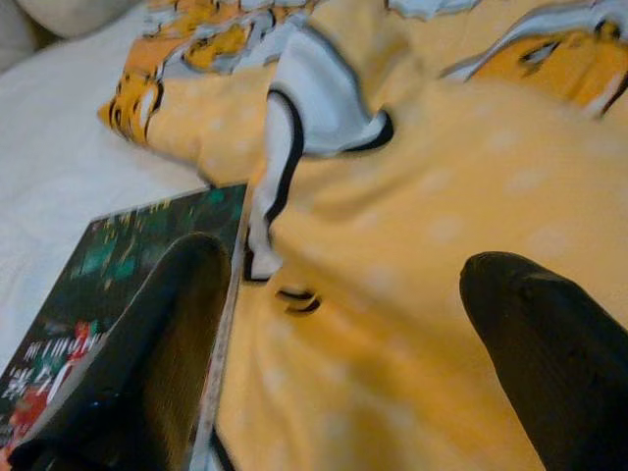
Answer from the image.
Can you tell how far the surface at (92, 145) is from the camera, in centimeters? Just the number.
46.1

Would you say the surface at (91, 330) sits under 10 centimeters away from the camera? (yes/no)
no

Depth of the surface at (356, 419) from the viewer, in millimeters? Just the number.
148

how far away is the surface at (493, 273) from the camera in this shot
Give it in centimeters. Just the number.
8.9

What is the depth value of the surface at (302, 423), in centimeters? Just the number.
15.3

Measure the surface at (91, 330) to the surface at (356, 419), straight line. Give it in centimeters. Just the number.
17.0

